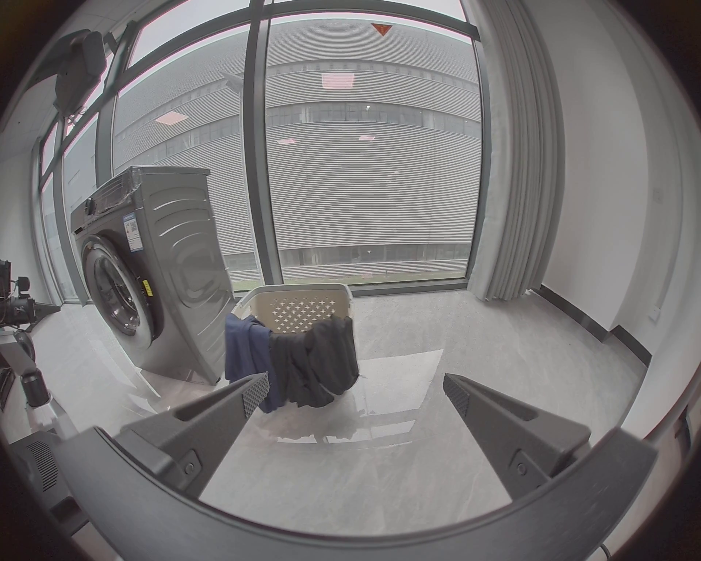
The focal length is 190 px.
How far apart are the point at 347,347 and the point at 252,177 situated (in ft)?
3.144

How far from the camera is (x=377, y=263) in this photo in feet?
4.298

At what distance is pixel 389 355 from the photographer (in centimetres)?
81.2

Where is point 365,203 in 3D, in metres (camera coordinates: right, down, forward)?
(0.093, -0.477, 1.129)

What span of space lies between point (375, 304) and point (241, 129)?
1337mm

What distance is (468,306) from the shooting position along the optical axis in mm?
1134

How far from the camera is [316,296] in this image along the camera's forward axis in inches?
28.10

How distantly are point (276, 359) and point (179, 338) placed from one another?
1.254 feet

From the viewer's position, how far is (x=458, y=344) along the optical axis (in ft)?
2.748

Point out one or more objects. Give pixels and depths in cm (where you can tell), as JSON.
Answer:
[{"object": "ribbed grey building facade", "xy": [366, 183], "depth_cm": 107.9}, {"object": "plain white wall", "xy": [605, 183]}, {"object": "beige laundry basket", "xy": [292, 304], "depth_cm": 72.4}, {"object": "dark skirting board", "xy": [580, 315]}, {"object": "pale curtain", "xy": [518, 161]}]

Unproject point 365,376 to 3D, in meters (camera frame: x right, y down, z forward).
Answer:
(0.059, 0.388, 0.719)

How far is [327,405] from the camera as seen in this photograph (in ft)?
1.966

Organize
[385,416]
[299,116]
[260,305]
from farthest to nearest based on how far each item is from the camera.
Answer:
[299,116], [260,305], [385,416]

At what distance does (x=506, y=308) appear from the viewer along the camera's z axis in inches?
42.44

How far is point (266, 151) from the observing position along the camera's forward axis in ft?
3.044

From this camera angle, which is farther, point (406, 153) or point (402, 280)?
point (402, 280)

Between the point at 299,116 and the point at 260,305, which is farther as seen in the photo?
the point at 299,116

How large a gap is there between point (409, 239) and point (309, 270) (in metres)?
0.713
